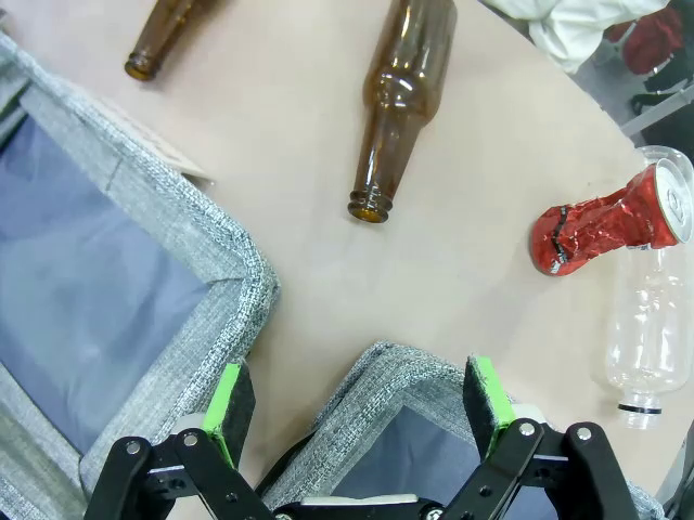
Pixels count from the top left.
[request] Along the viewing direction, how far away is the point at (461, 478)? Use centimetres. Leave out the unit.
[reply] 24.5
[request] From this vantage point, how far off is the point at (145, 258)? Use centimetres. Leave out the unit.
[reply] 23.4
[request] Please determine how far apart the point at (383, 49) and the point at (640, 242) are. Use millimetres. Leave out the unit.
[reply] 208
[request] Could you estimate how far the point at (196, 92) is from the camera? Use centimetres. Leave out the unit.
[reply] 25.9
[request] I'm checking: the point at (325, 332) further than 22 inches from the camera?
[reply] no
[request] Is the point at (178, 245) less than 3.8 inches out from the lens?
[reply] no
